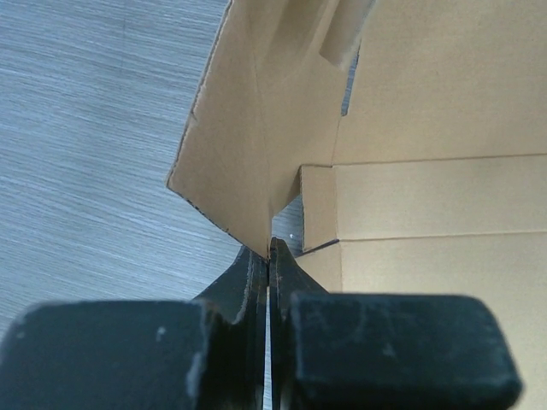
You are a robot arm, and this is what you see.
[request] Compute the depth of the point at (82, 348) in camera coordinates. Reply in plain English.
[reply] Looking through the camera, the point at (82, 348) is about 0.031 m away.
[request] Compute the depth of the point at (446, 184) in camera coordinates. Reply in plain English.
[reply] Looking through the camera, the point at (446, 184) is about 0.257 m away.
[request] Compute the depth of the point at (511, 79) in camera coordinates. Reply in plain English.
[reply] Looking through the camera, the point at (511, 79) is about 0.225 m away.
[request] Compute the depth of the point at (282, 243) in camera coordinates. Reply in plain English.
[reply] Looking through the camera, the point at (282, 243) is about 0.140 m away.
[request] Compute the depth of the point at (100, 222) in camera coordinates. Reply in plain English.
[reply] Looking through the camera, the point at (100, 222) is about 0.279 m away.
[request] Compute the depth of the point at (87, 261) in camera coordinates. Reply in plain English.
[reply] Looking through the camera, the point at (87, 261) is about 0.280 m away.
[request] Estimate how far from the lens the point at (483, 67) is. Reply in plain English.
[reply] Relative to the camera, the point at (483, 67) sits at a depth of 0.221 m.
